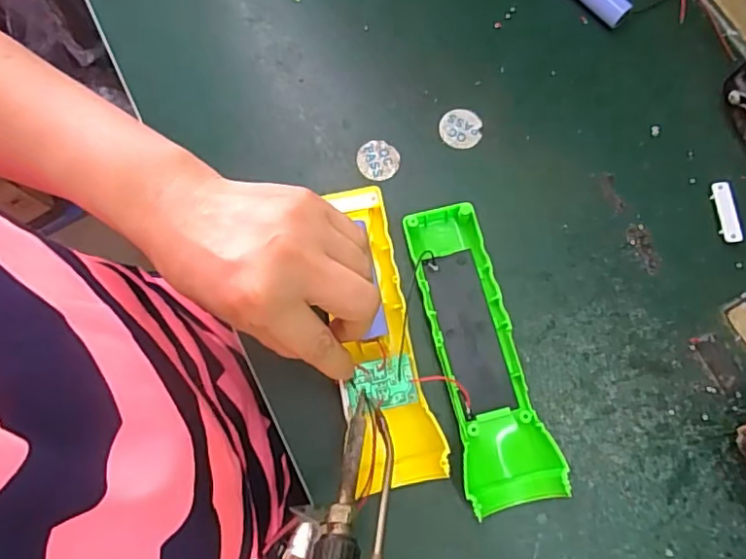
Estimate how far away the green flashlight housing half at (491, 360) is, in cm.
31.9
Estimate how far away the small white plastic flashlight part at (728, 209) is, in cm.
34.9
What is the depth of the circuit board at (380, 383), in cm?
30.0
